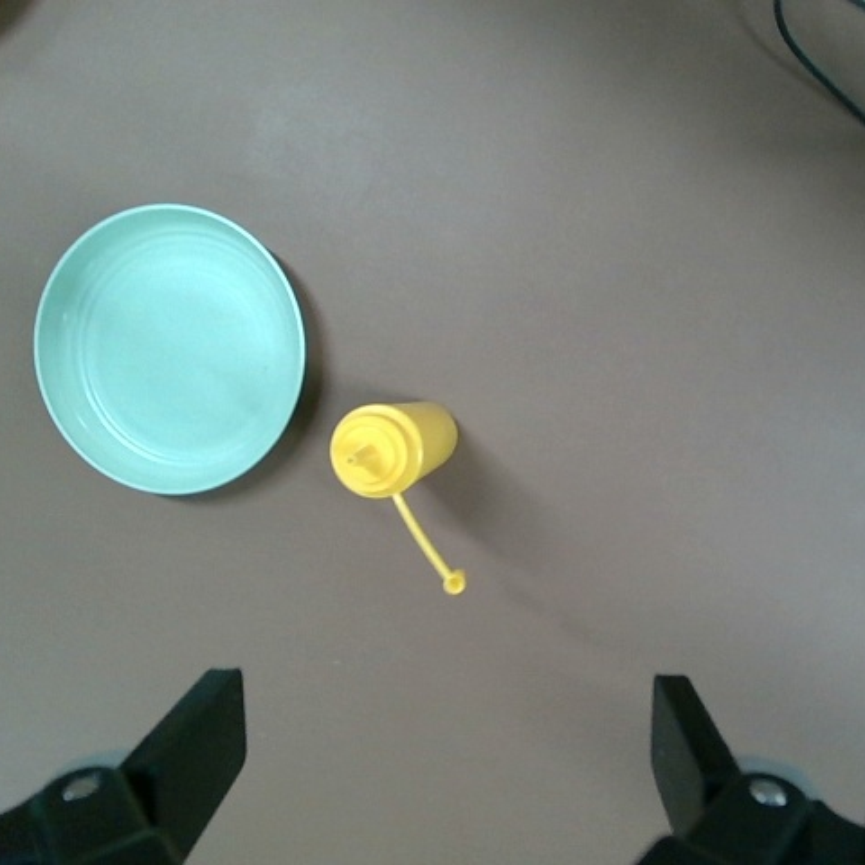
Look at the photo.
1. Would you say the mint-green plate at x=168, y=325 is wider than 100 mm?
yep
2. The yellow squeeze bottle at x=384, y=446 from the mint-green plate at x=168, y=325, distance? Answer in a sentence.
The estimated distance from the mint-green plate at x=168, y=325 to the yellow squeeze bottle at x=384, y=446 is 253 mm.
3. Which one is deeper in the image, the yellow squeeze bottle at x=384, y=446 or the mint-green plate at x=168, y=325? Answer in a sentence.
In this photo, of the mint-green plate at x=168, y=325 and the yellow squeeze bottle at x=384, y=446, the more distant one is the mint-green plate.
